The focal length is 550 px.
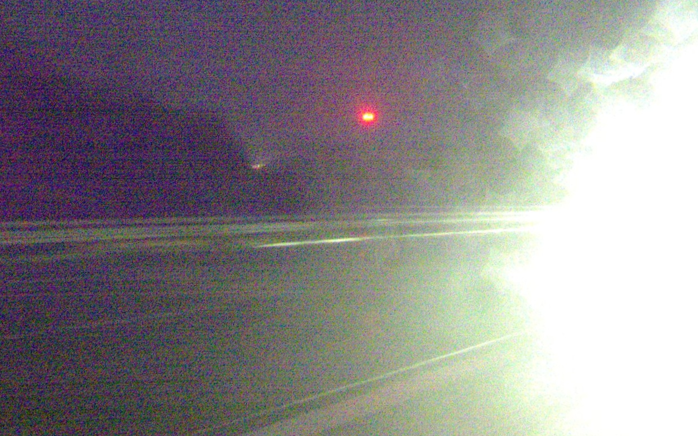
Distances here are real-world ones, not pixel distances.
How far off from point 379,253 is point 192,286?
7031mm

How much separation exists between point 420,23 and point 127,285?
8.76m

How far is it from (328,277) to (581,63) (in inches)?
324

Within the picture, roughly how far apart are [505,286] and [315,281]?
3272 millimetres

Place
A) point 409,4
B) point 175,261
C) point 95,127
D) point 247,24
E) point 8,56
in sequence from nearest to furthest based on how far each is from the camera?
point 409,4 → point 247,24 → point 175,261 → point 8,56 → point 95,127

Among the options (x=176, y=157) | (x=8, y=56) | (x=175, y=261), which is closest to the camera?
(x=175, y=261)

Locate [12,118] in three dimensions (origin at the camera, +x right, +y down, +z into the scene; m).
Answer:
(-11.32, -3.20, 17.92)

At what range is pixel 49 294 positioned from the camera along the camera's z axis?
26.5 ft

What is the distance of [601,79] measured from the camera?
2436 mm

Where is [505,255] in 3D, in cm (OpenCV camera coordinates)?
(422, 98, 1534)

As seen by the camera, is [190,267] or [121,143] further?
[121,143]

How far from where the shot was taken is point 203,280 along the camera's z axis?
974 centimetres

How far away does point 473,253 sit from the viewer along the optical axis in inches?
621

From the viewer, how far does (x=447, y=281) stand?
10.2m

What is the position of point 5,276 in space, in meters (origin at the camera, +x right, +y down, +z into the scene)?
(-6.17, 1.01, 9.70)

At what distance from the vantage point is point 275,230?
61.8 feet

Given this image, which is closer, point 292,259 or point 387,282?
point 387,282

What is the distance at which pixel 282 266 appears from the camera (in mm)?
11789

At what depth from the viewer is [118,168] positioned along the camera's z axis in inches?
794

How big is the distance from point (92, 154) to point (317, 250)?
974 centimetres

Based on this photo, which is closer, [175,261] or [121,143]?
[175,261]

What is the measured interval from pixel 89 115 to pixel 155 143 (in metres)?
2.82

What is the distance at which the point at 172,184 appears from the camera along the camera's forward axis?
75.8 ft
